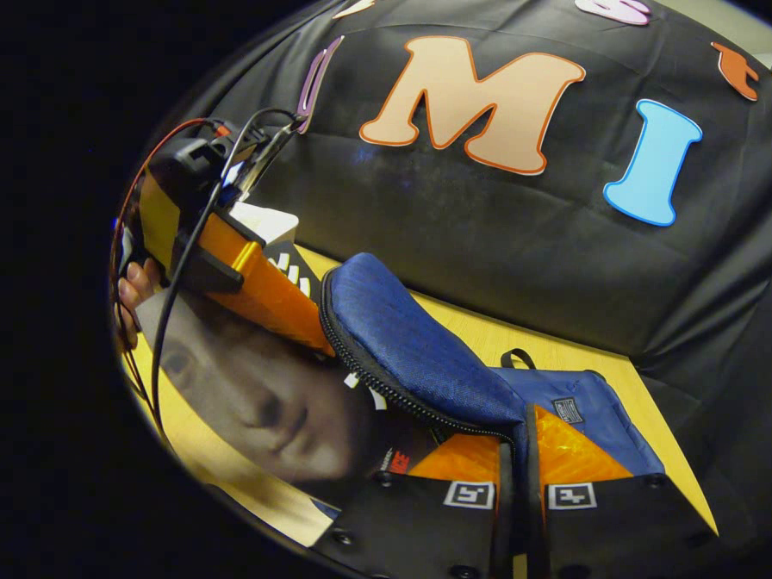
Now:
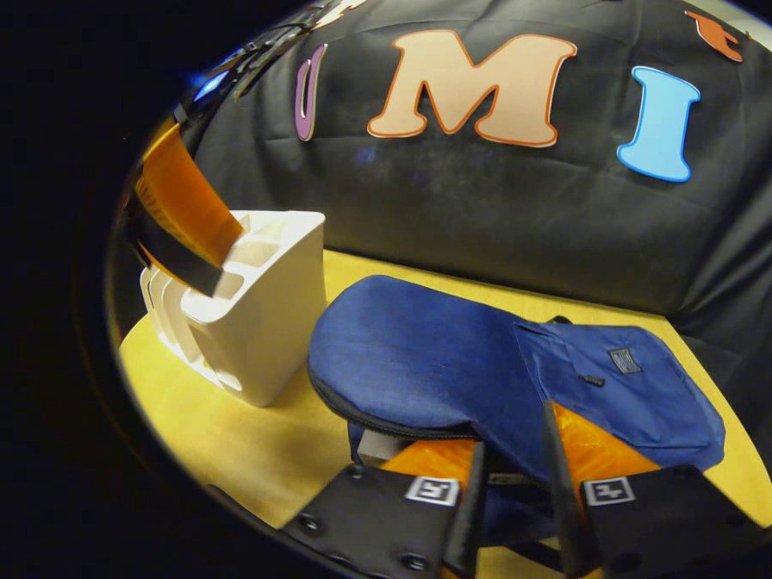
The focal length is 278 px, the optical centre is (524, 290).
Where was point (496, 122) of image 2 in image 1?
[487, 143]
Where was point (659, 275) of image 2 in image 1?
[627, 316]
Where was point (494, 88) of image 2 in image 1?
[491, 106]
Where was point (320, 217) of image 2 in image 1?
[294, 220]
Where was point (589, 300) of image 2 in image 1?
[554, 334]
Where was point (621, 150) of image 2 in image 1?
[608, 187]
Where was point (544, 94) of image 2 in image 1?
[541, 119]
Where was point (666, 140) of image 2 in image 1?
[656, 180]
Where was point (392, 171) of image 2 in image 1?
[376, 179]
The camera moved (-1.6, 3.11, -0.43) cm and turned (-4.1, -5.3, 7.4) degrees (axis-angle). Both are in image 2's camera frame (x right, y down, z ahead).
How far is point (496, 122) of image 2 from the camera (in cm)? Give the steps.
In image 1: (487, 143)
Lens distortion: too large to triangulate
Depth ≈ 44.0 cm
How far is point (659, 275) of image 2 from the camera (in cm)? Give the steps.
In image 1: (627, 316)
Lens distortion: too large to triangulate
Depth ≈ 59.9 cm
